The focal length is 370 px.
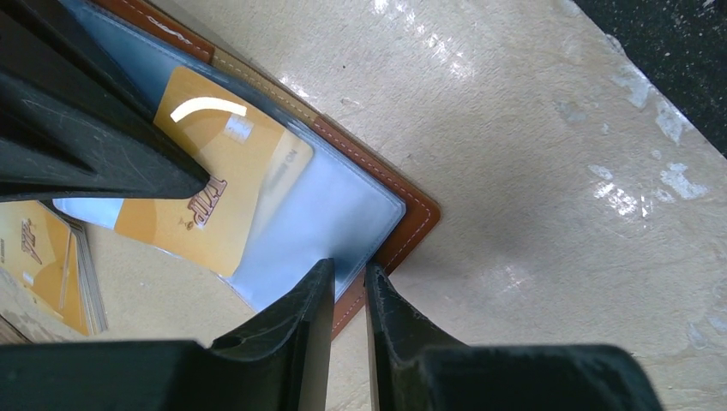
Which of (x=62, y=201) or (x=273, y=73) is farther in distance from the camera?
(x=62, y=201)

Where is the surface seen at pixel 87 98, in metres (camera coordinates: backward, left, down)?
(-0.110, 0.085, -0.033)

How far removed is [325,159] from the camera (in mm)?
136

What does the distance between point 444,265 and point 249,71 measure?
0.10 metres

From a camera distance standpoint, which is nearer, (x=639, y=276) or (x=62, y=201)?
(x=639, y=276)

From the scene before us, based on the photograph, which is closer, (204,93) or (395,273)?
(204,93)

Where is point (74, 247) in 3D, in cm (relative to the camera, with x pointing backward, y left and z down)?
(-20.7, 16.8, 2.2)

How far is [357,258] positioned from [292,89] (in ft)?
0.23

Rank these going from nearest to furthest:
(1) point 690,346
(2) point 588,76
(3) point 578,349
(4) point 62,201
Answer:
(3) point 578,349
(2) point 588,76
(1) point 690,346
(4) point 62,201

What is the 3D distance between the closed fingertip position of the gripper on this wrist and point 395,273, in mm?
19

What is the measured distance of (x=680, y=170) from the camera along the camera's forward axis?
4.09 inches

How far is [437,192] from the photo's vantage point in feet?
0.43

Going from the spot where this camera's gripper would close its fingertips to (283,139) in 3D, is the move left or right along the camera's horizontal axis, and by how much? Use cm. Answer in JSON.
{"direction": "left", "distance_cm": 2.4}

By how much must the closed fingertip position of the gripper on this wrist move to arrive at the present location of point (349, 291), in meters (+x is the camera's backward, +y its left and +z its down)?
(-0.010, 0.001, 0.011)

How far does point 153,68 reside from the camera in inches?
5.24

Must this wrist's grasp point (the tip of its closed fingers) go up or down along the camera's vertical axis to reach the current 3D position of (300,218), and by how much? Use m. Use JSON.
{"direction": "up", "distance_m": 0.020}

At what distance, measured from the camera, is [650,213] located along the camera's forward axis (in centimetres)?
11.1

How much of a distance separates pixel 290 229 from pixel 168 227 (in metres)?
0.06

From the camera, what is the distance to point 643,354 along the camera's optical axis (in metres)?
0.13

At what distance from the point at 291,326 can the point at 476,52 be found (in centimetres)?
9.2

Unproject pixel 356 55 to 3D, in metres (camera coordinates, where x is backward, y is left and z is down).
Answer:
(-0.121, 0.004, -0.051)

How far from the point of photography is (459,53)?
111 millimetres

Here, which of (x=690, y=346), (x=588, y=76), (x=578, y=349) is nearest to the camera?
(x=578, y=349)

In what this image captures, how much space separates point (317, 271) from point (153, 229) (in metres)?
0.09

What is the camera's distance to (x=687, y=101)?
0.359ft

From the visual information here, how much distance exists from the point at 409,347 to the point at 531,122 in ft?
0.26

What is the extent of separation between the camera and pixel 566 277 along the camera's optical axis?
0.13 m
